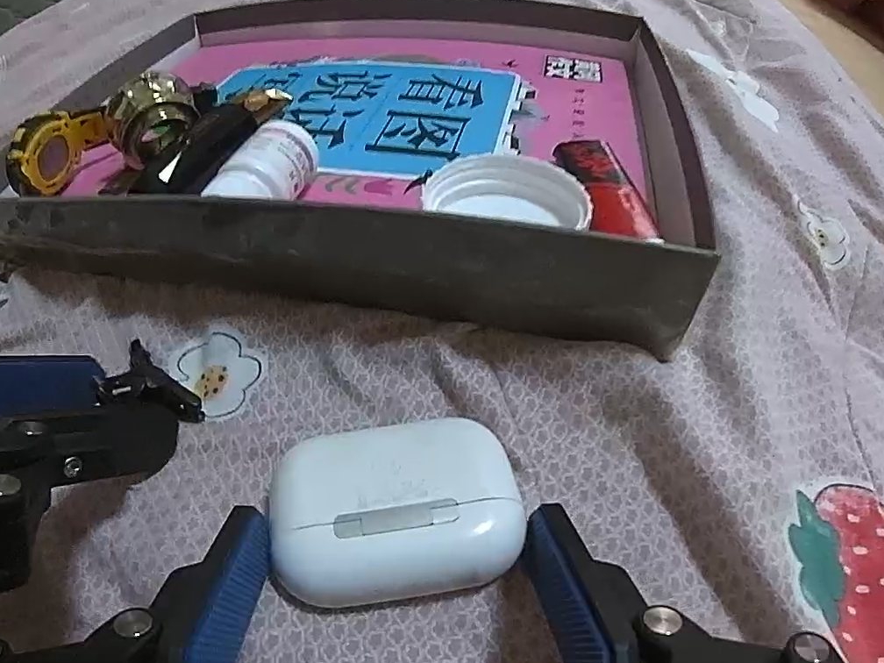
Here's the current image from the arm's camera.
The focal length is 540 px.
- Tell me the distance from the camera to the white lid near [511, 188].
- 16.1 centimetres.
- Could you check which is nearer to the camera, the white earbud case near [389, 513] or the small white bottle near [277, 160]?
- The white earbud case.
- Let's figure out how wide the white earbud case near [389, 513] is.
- 5.6 centimetres.
